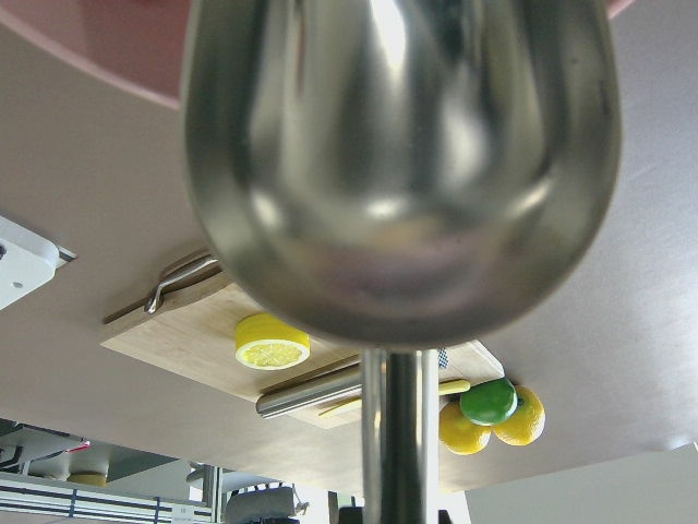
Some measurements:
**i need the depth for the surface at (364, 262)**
It's 0.118 meters away.

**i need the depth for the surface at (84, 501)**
It's 1.177 meters away.

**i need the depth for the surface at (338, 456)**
It's 0.812 meters away.

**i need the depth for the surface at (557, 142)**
It's 0.124 meters away.

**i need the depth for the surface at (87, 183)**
It's 0.289 meters away.

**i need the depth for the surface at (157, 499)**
It's 1.340 meters away.

